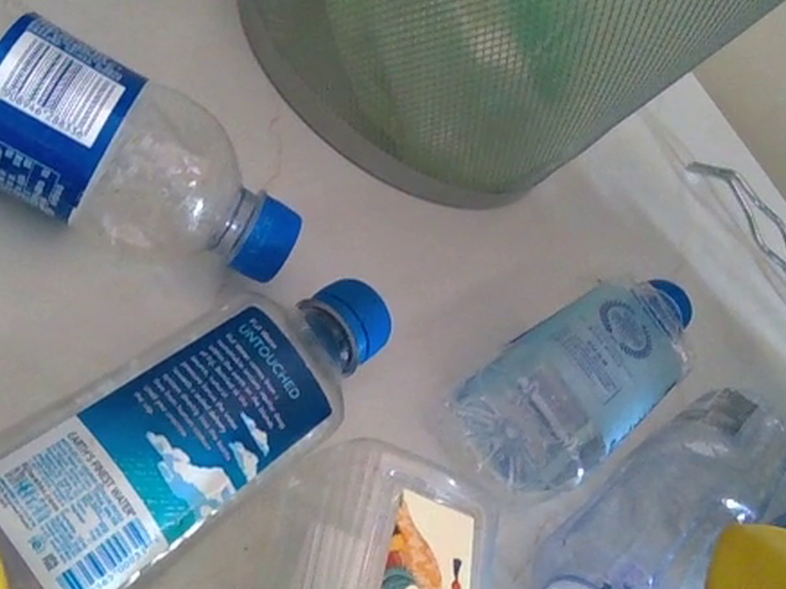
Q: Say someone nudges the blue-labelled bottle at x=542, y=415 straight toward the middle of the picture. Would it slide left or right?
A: left
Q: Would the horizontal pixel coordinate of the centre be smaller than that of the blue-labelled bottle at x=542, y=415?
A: yes
